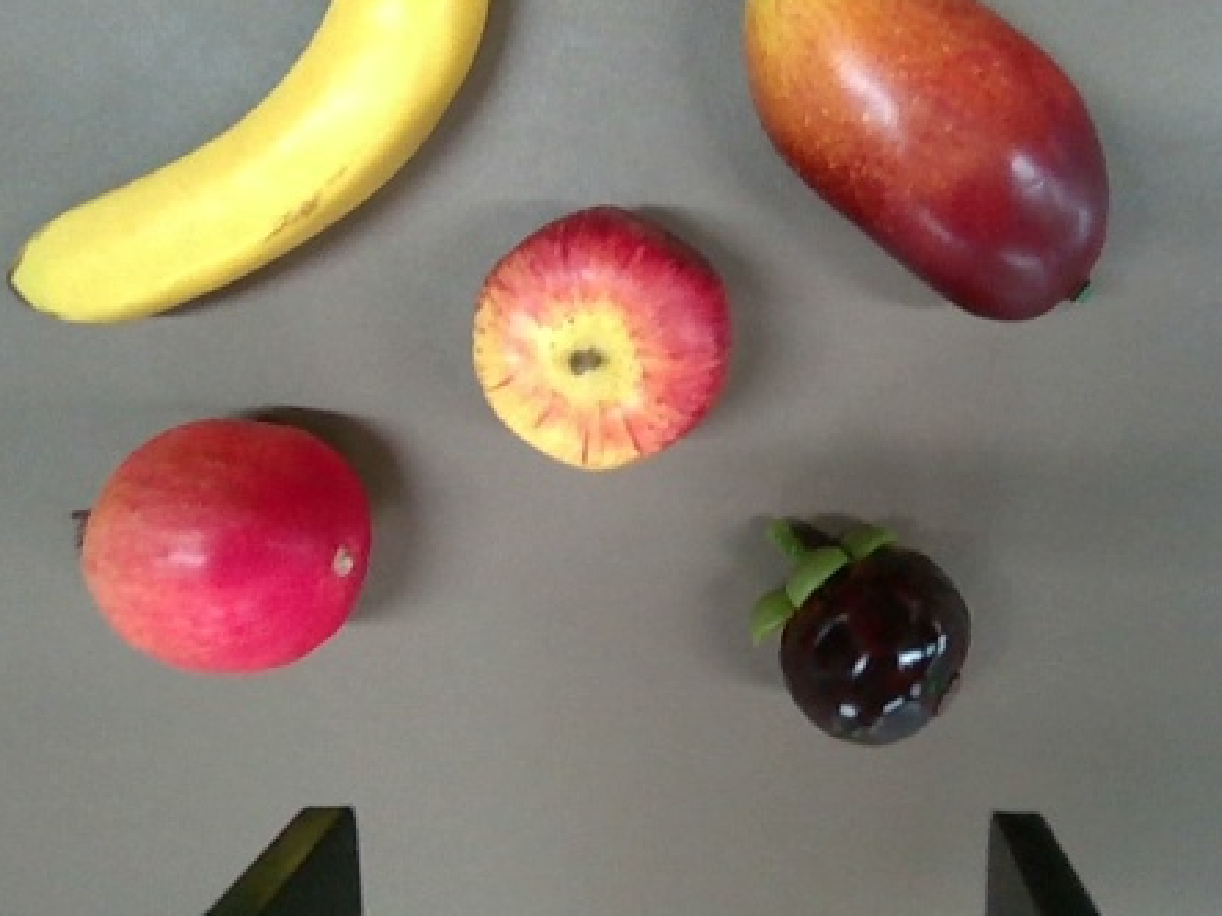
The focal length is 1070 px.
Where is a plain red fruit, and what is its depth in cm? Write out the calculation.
Position in the image: (224, 544)
Opposite edges: (226, 417), (226, 674)
Size in the image = 674 - 417 = 257 px
Actual size ~ 7.6 cm
Distance from the camera = focal length * actual size / size in the image = 1070 * 7.6 / 257 = 31.6 cm
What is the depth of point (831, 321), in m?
0.335
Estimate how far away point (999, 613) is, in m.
0.363
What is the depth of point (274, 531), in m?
0.300
